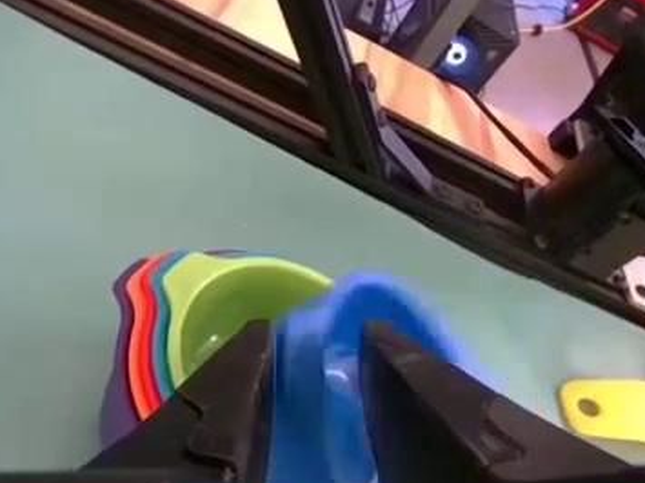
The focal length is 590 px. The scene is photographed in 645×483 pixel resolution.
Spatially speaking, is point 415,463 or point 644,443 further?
point 644,443

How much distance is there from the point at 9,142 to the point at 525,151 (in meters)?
0.324

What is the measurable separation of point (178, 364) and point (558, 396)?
0.745 ft

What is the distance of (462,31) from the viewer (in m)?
1.596

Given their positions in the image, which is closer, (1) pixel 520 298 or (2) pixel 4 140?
(2) pixel 4 140

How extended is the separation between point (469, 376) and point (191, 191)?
217 millimetres

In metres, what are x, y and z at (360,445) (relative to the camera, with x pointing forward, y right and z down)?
(0.116, 0.007, 0.040)

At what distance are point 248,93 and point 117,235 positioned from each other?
0.387 feet

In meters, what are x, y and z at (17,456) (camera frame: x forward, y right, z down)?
(0.176, -0.096, 0.068)

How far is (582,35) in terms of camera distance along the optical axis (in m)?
3.588

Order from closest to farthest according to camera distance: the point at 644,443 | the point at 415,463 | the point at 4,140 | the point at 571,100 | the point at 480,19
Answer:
the point at 415,463 → the point at 4,140 → the point at 644,443 → the point at 480,19 → the point at 571,100

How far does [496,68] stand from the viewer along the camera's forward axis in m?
1.681

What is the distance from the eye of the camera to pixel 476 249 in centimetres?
34.3

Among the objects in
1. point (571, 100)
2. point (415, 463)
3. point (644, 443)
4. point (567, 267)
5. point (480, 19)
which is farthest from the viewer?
point (571, 100)

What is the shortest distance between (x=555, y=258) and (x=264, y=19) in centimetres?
23.5

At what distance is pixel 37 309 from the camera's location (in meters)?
0.207

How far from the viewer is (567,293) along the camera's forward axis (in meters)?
0.361

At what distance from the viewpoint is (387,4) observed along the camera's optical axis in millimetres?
1981

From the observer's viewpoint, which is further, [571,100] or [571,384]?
[571,100]

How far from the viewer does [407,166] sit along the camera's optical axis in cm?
31.8

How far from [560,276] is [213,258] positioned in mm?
240

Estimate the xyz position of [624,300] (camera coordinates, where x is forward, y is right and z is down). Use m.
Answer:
(0.359, 0.176, 0.035)

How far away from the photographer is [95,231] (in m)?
0.240
